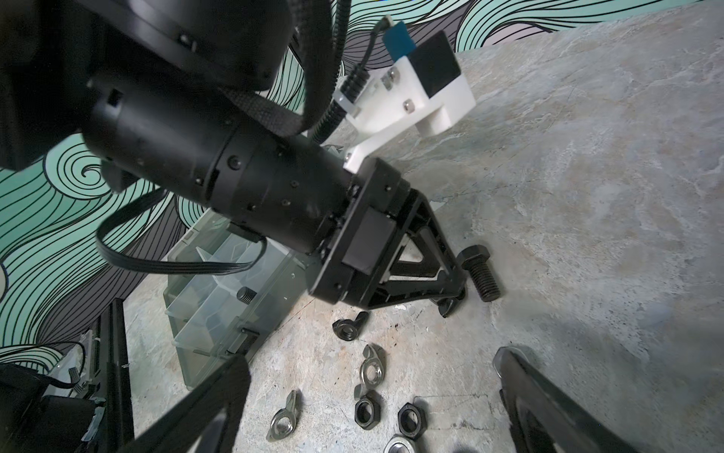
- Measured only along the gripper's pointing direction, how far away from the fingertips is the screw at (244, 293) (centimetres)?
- 16.5 centimetres
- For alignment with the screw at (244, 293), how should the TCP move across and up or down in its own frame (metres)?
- left: 0.143 metres, then down: 0.112 metres
